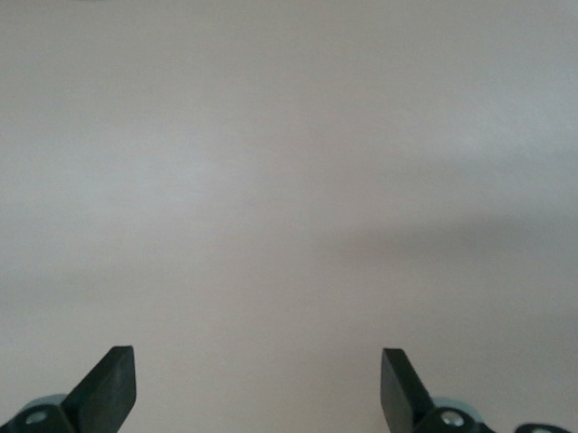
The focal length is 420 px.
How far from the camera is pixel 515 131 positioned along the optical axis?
0.488 m

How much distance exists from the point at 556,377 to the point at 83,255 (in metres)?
0.606

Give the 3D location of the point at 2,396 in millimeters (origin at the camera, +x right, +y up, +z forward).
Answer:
(-378, -238, 545)

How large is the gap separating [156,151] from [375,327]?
34.4 cm

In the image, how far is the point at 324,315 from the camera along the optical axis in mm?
518

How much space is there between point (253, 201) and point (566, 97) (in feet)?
1.258

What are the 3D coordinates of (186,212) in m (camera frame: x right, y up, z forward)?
(-0.126, 0.005, 0.512)

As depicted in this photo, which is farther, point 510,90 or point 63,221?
point 63,221

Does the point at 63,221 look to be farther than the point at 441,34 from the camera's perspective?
Yes

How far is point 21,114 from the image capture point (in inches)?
20.01

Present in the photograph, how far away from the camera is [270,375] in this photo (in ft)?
1.731

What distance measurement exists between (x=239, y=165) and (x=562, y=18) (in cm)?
40.6

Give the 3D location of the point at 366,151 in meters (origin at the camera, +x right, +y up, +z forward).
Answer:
(0.092, 0.077, 0.497)

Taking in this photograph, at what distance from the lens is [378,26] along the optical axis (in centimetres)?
48.3

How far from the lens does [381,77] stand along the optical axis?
0.488 m

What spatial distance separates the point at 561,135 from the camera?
1.596ft

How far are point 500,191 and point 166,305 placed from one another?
429 mm

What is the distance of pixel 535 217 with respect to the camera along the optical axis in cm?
49.7

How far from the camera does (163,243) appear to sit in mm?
517

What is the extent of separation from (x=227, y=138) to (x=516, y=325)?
41.8 centimetres

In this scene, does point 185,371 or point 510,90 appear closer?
point 510,90
